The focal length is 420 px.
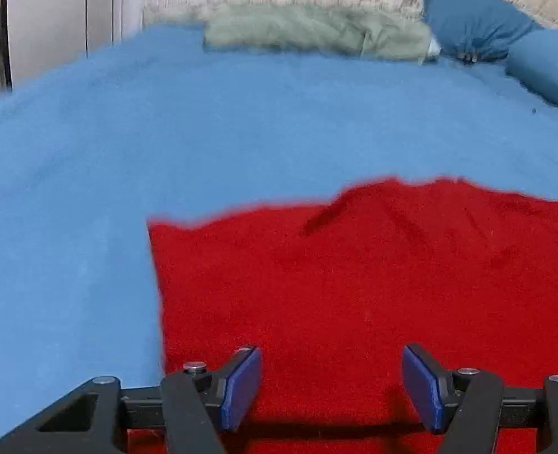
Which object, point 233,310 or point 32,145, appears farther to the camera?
point 32,145

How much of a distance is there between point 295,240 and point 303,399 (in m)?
0.120

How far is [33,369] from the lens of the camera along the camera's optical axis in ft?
0.552

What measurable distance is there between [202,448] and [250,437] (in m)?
0.092

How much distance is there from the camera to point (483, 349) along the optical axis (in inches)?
7.25

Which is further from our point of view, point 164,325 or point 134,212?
point 134,212

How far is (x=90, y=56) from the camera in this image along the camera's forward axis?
2.781ft

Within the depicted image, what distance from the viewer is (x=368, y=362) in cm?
17.8

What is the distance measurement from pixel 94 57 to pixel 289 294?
2.827 ft

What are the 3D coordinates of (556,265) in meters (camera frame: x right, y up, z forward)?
(0.195, -0.024, 0.247)

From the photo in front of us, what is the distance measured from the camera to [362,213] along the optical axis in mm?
297

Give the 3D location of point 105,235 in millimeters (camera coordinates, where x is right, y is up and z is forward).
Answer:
(-119, -4, 267)

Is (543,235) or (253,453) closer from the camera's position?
(253,453)

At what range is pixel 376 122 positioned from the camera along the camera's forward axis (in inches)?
20.28

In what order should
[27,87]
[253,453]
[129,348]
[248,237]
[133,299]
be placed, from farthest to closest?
[27,87]
[248,237]
[133,299]
[129,348]
[253,453]

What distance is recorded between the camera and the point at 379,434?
15.2cm

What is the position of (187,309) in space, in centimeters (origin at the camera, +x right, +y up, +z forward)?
(-4.7, -4.1, 20.4)

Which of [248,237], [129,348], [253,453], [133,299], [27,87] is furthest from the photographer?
[27,87]

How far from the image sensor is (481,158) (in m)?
0.441

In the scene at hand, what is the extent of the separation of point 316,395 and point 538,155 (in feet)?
1.623

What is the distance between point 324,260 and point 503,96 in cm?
82.0

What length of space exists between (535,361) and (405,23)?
3.848 ft

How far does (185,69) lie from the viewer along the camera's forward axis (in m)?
0.745
